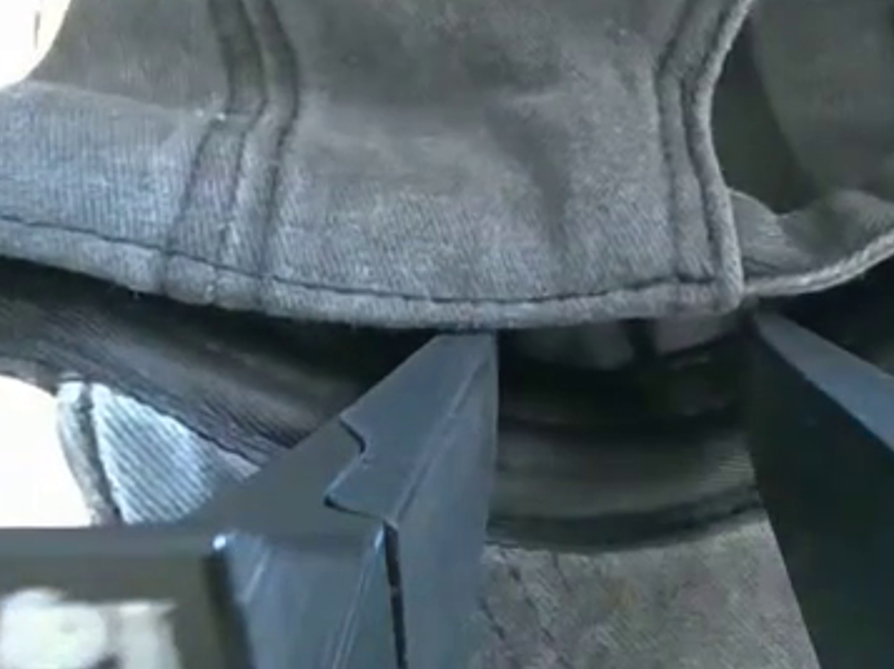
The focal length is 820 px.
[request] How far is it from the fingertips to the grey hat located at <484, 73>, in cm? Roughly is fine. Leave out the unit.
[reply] 4
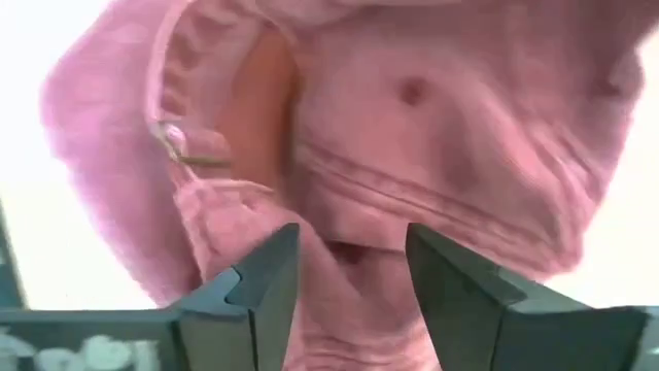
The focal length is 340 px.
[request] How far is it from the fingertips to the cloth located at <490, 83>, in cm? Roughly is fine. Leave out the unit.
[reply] 8
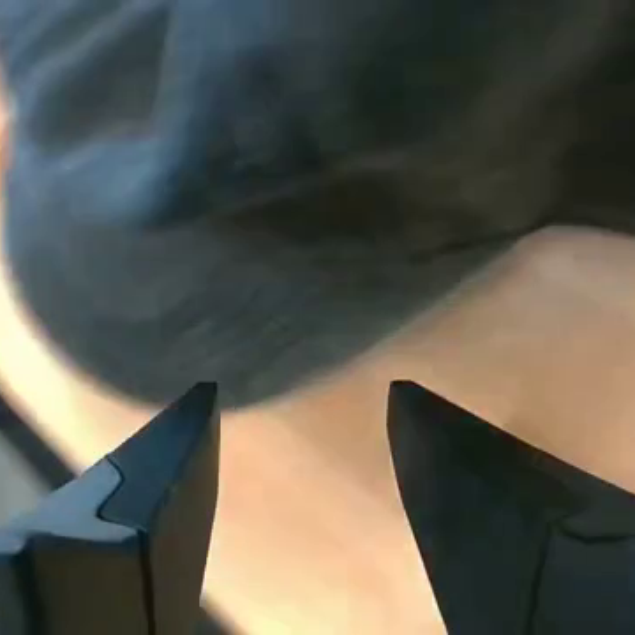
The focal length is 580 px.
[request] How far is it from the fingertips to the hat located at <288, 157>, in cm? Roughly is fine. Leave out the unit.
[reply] 6
